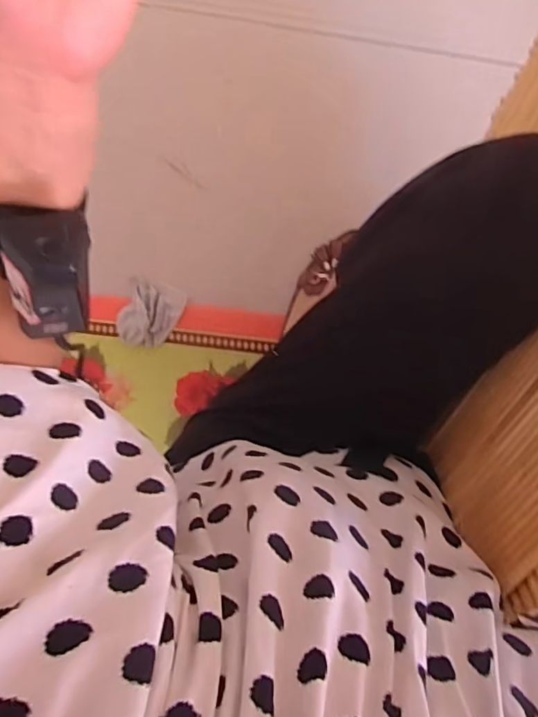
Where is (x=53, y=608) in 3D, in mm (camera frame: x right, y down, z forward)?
(-82, 95, 204)

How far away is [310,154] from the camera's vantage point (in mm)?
818

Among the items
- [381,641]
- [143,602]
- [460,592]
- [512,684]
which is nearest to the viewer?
[143,602]

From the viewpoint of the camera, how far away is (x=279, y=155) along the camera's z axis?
0.822 m

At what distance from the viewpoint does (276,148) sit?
0.815m

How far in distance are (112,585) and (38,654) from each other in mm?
38

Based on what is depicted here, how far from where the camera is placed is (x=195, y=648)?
0.220 meters

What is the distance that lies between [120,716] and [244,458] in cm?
20.6

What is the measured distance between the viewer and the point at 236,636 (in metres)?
0.227

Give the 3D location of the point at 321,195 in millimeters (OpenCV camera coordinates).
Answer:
(83, -257, 848)

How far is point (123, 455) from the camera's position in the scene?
31.8 cm

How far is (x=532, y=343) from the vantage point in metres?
0.442

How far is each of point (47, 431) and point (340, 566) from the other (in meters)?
0.168

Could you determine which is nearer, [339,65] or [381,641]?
[381,641]

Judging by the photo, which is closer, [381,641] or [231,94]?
[381,641]

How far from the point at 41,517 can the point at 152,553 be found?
52 mm

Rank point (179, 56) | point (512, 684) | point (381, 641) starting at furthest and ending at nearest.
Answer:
point (179, 56) → point (512, 684) → point (381, 641)

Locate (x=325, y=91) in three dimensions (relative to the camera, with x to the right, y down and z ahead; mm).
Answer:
(81, -383, 769)

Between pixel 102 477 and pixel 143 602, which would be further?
pixel 102 477

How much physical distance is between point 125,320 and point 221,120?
12.90 inches

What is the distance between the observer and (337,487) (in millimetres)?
362

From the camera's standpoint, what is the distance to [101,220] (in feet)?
2.671

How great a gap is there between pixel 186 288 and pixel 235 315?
10.2 cm
